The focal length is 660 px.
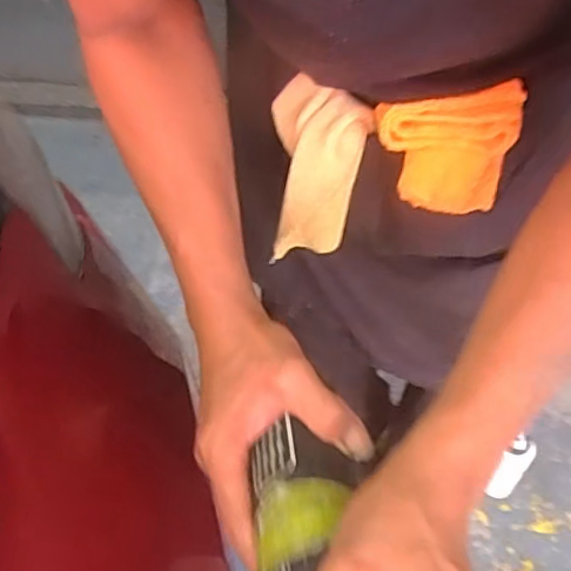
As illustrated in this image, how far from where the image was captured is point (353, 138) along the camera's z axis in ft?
1.71

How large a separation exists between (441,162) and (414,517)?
282 mm

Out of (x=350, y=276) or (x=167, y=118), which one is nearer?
(x=167, y=118)

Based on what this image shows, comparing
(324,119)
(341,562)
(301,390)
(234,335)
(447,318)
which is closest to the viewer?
(341,562)

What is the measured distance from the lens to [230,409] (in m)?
0.38

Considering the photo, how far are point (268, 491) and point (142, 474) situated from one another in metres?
0.19

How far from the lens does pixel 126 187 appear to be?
174.0 centimetres

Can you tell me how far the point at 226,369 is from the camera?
38.8 centimetres

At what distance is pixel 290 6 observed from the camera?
0.883ft

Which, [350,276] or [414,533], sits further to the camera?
[350,276]

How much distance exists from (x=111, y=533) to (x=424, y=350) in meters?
0.38

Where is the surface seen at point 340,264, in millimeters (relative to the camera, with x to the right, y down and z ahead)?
(55, -21, 660)

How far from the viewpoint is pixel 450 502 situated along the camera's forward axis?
299 millimetres

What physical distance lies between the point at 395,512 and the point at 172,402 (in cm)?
31.9

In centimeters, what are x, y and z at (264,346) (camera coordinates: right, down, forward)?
(-1.2, 3.5, 38.6)

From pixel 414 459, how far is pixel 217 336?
153 mm

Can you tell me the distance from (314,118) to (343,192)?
6.8 cm

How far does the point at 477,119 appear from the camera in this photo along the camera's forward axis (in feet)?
1.52

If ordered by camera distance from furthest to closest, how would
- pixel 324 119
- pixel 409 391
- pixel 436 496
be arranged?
pixel 409 391
pixel 324 119
pixel 436 496

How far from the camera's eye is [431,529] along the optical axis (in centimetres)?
28.3

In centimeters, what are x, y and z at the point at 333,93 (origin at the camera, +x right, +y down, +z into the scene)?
(3.8, -15.3, 51.9)

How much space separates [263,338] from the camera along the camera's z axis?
0.39 meters

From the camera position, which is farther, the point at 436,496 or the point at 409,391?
the point at 409,391
